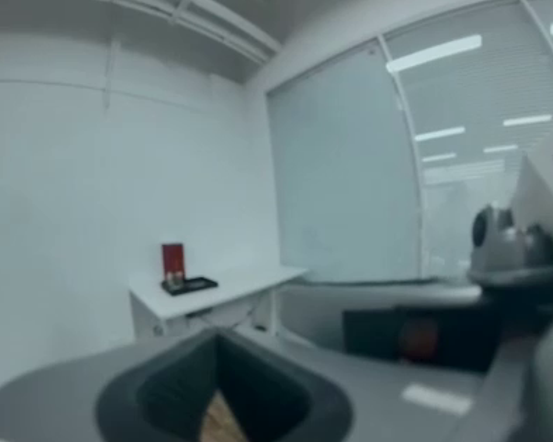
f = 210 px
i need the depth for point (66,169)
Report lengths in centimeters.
Approximately 82.1 cm
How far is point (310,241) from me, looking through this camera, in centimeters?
Approximately 169.3 cm
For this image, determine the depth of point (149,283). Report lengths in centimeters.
Approximately 119.1 cm
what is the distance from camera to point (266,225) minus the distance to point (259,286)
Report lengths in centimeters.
Approximately 70.3 cm
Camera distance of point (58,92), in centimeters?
Approximately 73.9 cm
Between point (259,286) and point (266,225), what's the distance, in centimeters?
Approximately 78.1 cm
